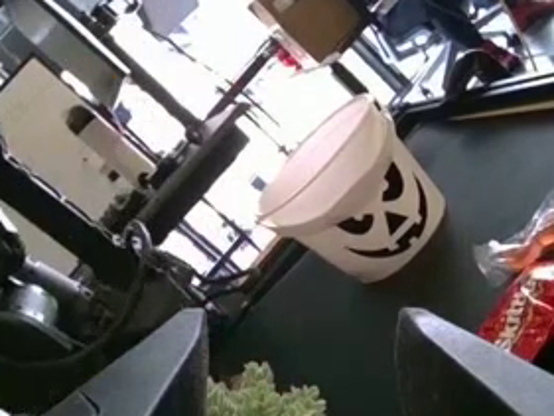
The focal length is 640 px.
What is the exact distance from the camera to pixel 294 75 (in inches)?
132.24

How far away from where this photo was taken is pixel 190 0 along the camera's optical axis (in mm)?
3429

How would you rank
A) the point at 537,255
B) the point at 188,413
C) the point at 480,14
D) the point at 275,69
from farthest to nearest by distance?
1. the point at 275,69
2. the point at 480,14
3. the point at 537,255
4. the point at 188,413

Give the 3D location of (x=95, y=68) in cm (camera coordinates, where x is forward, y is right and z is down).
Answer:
(148.8, -42.5, -32.6)

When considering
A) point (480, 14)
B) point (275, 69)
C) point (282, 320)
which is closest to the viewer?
point (282, 320)

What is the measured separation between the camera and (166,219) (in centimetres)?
119.5

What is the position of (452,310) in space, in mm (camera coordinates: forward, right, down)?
(451, 122, 72)

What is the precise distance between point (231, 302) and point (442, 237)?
0.337 metres

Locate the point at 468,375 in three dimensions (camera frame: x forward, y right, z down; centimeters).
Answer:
(7.9, 2.3, 2.1)

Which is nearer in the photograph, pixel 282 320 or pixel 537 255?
pixel 537 255

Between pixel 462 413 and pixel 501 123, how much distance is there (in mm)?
574

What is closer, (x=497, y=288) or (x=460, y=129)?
(x=497, y=288)

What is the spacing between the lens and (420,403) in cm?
9.4

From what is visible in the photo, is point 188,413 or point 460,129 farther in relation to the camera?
point 460,129

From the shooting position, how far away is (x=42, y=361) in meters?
0.393

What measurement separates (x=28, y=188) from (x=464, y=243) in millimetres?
431

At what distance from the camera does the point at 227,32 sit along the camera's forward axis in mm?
3544

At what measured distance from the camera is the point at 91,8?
11.471 ft

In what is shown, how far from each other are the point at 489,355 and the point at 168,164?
1246mm

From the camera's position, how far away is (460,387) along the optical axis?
3.20 inches

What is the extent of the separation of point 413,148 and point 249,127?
1.754ft

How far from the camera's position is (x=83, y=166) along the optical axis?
2360 millimetres

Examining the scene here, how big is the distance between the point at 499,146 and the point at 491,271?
0.177m
